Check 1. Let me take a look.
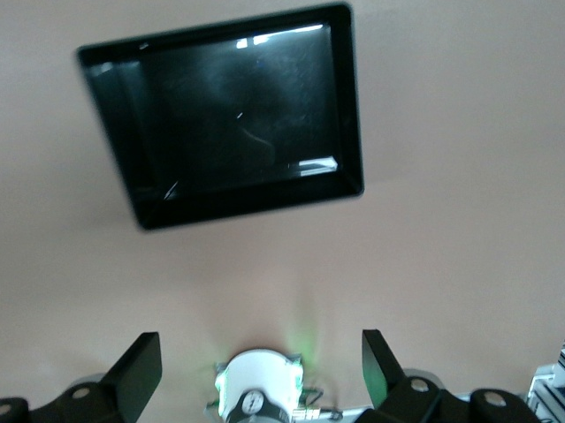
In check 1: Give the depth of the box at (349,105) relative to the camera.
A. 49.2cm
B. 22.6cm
A
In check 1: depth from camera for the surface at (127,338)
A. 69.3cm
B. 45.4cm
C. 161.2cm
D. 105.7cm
A
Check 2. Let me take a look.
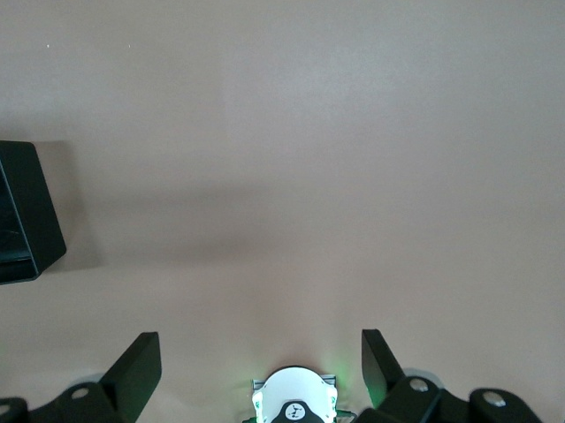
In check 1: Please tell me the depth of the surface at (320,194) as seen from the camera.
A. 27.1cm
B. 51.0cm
B
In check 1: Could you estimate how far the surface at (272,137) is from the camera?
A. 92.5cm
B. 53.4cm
B
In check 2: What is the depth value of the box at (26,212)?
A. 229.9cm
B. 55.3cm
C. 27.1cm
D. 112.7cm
B
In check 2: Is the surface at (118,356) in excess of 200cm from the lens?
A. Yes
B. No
B
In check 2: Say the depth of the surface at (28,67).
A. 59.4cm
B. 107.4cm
A
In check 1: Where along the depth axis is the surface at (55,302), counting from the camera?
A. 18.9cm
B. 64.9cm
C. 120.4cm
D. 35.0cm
B
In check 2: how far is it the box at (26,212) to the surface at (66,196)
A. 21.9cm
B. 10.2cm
B
